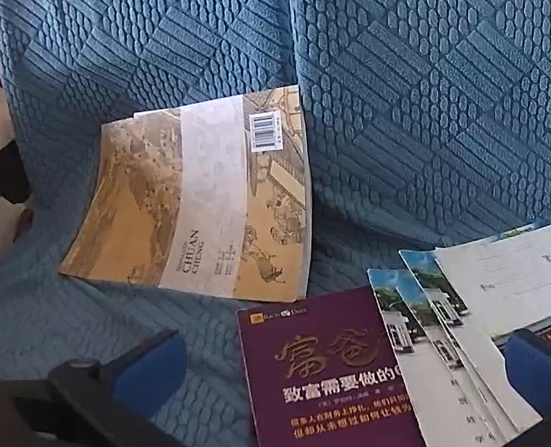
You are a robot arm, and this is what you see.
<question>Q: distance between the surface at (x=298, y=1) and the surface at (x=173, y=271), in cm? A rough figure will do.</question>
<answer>Approximately 26 cm.</answer>
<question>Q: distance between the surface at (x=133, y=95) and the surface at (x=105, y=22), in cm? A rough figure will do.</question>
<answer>Approximately 8 cm.</answer>
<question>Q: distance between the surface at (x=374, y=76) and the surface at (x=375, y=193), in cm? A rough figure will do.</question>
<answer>Approximately 11 cm.</answer>
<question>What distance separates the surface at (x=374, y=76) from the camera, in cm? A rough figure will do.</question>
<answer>Approximately 40 cm.</answer>
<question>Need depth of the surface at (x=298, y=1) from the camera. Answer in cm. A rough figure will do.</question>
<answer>Approximately 38 cm.</answer>
